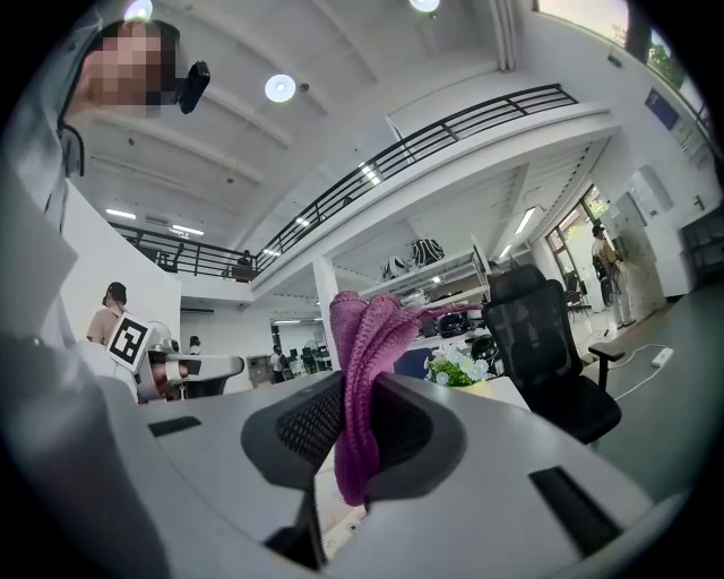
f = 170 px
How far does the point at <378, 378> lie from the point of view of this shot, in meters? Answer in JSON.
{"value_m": 0.092}

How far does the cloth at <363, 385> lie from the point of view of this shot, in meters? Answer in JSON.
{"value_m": 0.090}

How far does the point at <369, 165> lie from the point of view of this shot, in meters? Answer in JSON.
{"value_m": 2.567}

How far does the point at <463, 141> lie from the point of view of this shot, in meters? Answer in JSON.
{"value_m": 1.488}

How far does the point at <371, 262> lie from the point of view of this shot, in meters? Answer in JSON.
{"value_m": 4.082}

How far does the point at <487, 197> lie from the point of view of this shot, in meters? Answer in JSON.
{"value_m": 2.343}

